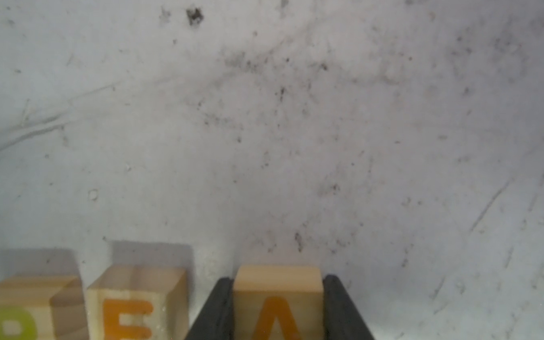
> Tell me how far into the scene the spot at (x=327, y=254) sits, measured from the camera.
It's 10.5 centimeters away.
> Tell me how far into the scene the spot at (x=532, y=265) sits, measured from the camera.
It's 10.0 centimeters away.
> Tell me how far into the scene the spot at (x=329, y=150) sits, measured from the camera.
It's 9.6 centimeters away.
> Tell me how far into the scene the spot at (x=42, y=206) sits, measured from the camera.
It's 10.9 centimeters away.
